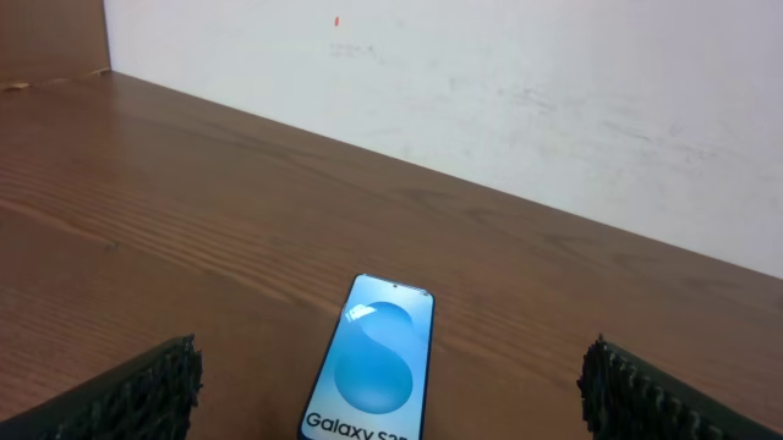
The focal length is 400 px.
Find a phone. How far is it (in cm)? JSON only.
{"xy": [368, 395], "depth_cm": 26.2}
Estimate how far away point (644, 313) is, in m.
0.433
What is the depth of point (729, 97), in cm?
50.7
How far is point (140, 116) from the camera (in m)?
0.526
